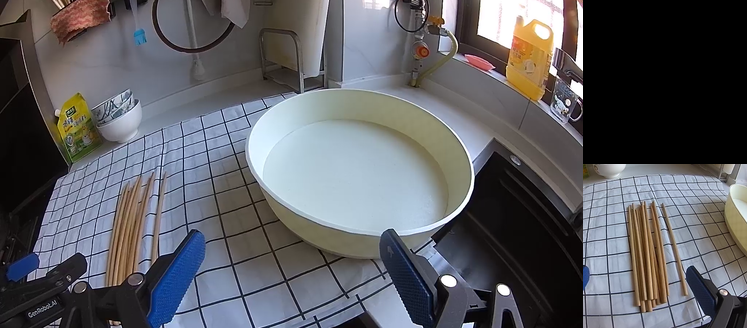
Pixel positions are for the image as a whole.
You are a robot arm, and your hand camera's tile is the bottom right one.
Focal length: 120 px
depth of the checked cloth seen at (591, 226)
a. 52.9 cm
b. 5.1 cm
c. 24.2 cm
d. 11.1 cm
c.

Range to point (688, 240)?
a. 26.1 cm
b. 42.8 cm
a.

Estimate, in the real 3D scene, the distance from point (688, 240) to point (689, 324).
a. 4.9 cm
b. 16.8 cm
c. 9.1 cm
b.

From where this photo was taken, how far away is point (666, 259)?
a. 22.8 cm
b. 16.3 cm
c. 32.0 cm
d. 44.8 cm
a.

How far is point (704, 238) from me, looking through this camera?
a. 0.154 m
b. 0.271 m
b.

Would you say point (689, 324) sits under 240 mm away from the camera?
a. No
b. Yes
b.

